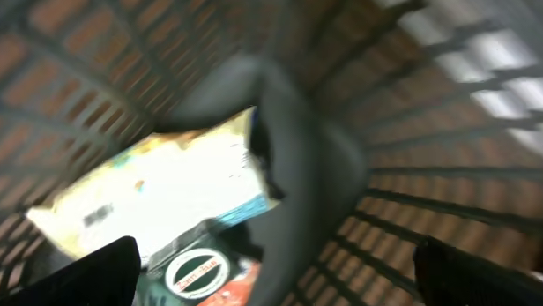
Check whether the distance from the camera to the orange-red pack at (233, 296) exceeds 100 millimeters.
yep

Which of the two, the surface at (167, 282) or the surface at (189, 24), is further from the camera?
the surface at (167, 282)

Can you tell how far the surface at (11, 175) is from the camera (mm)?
177 millimeters

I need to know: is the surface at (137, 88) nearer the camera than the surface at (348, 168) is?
yep

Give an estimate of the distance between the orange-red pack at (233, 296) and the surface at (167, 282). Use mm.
69 millimeters

